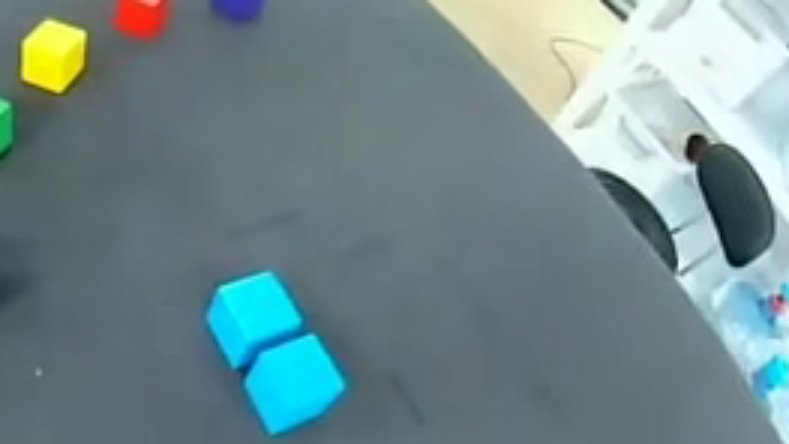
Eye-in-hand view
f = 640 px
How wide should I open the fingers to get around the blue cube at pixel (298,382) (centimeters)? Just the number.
4.0
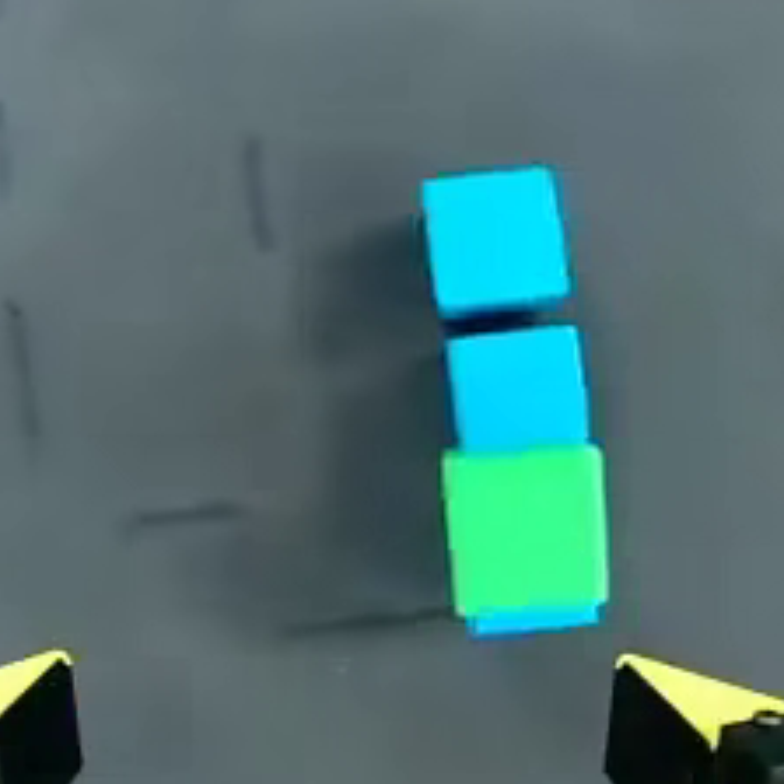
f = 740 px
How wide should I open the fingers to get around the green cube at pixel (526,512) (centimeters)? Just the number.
3.0
